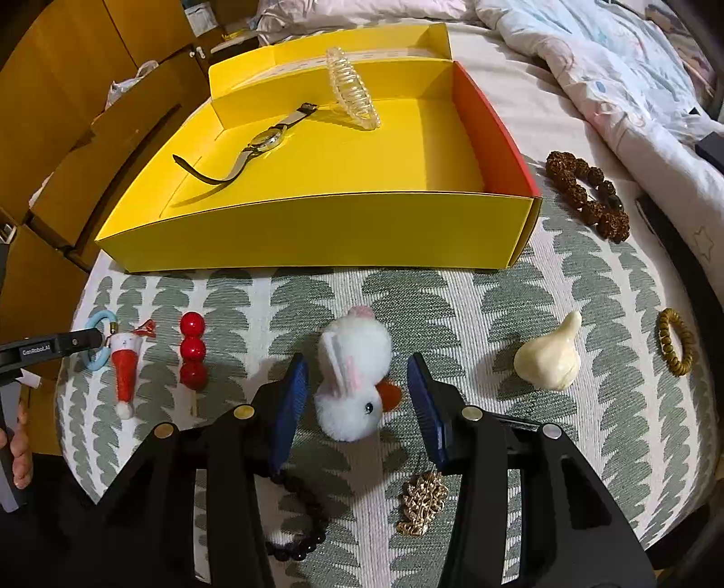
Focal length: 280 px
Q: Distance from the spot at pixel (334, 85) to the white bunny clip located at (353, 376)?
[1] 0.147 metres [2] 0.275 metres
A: 2
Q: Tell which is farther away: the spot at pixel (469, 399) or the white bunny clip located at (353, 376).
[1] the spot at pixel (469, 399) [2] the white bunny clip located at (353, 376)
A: 1
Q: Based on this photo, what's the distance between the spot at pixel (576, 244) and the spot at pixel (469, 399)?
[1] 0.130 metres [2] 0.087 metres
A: 1
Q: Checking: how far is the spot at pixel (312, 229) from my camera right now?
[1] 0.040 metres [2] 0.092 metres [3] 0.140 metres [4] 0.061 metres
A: 3
